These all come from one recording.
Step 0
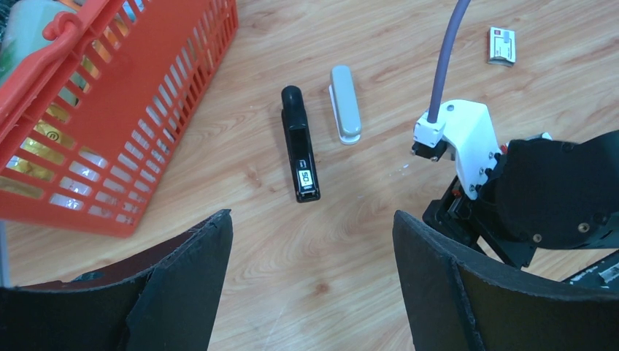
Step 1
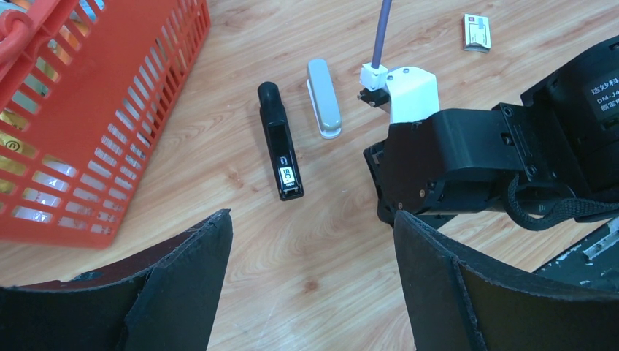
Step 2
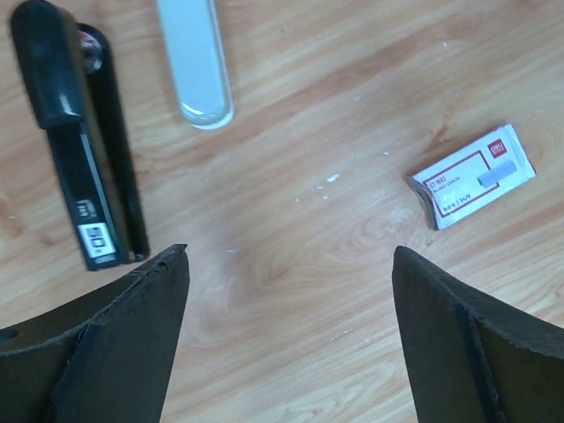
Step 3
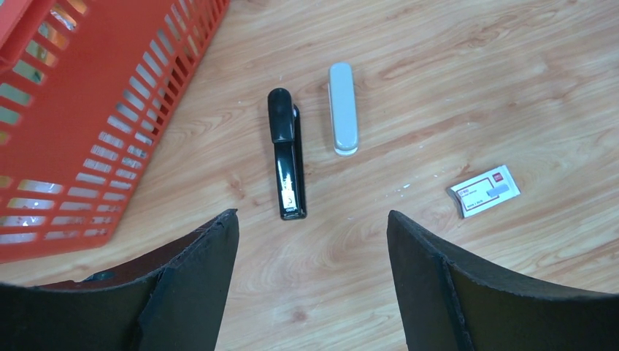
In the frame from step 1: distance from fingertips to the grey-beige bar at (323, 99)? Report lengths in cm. about 29.5 cm
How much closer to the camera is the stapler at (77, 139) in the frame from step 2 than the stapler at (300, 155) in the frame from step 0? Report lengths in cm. 17.3 cm
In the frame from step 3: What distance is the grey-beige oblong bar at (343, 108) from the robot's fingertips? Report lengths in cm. about 24.0 cm
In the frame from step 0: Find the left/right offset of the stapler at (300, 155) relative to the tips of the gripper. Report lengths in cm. 1.8 cm left
